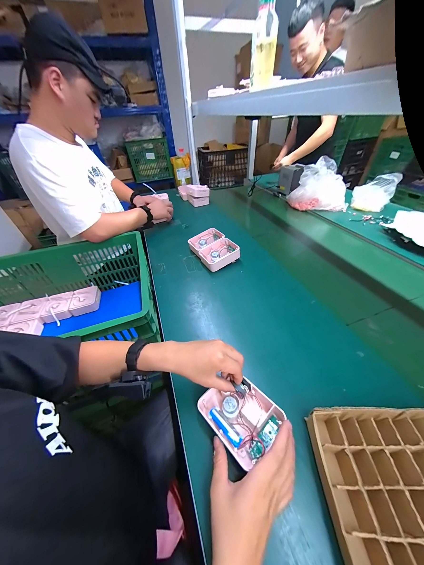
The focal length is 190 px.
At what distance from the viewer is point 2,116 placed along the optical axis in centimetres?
166.1

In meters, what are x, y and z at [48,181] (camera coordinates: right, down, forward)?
(-0.527, -0.325, 0.607)

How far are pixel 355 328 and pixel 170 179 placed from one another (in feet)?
8.22

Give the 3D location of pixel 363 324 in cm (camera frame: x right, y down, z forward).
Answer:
(38.6, 10.8, 47.8)

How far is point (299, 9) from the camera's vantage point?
103.4 cm

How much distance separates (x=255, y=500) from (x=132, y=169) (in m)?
2.70

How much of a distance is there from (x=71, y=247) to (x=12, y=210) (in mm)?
1887

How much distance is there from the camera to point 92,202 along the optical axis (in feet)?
2.34

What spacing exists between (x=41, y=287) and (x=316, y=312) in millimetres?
1032

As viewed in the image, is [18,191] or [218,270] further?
[18,191]

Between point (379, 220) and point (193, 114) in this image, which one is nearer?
point (379, 220)

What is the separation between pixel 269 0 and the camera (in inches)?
19.55

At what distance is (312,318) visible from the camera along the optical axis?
504 millimetres

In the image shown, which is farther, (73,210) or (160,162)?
(160,162)

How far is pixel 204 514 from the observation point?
0.26m

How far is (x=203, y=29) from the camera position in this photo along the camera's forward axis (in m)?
1.00

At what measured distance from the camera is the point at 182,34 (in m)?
0.98

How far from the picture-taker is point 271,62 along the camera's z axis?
576 millimetres

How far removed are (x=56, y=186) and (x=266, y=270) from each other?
0.75m

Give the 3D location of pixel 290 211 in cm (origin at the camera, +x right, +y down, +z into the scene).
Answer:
(45.0, -41.0, 108.2)

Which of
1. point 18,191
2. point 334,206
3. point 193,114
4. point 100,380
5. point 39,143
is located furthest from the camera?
point 18,191

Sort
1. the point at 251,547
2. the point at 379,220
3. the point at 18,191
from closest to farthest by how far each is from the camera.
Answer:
the point at 251,547 → the point at 379,220 → the point at 18,191

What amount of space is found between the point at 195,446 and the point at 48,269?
32.70 inches
